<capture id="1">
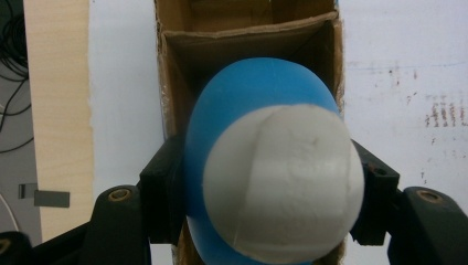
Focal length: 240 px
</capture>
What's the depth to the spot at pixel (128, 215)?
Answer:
60 millimeters
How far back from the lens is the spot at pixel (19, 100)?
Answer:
963 millimeters
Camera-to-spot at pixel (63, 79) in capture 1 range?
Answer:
304 millimeters
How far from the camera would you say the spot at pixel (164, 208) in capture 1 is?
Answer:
71 millimeters
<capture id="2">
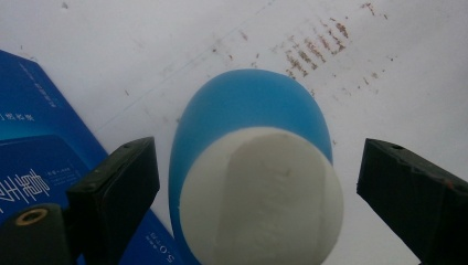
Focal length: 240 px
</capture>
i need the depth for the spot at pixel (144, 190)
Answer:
88 millimeters
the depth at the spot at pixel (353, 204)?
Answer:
238 millimeters
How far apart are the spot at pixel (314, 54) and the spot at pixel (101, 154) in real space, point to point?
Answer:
224 millimeters
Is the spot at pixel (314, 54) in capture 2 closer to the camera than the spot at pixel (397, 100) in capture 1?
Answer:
yes
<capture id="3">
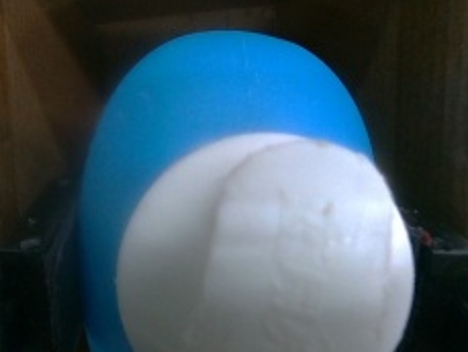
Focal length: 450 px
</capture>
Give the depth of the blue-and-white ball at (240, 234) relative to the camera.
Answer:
60 millimeters
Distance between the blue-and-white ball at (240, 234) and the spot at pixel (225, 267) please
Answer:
5 millimeters
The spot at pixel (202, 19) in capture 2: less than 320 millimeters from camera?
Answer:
yes
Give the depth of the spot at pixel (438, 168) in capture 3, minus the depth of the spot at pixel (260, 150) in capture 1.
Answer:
23 millimeters
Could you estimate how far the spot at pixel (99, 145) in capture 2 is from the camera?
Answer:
229 millimeters
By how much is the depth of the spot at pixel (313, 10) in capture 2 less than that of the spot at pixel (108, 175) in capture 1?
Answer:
71 millimeters
